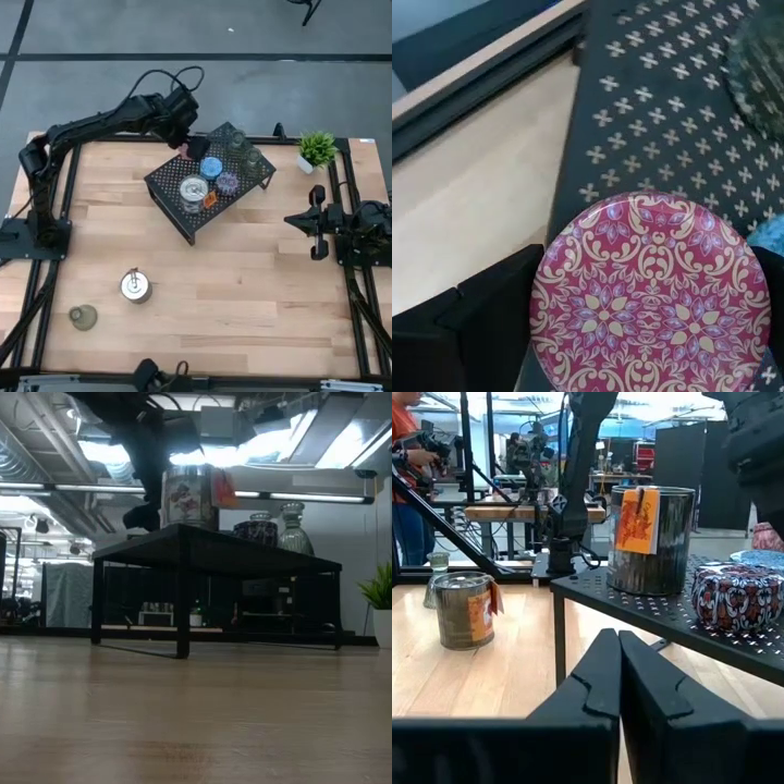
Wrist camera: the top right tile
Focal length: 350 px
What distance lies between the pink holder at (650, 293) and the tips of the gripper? Around 0.025 m to the pink holder at (650, 293).
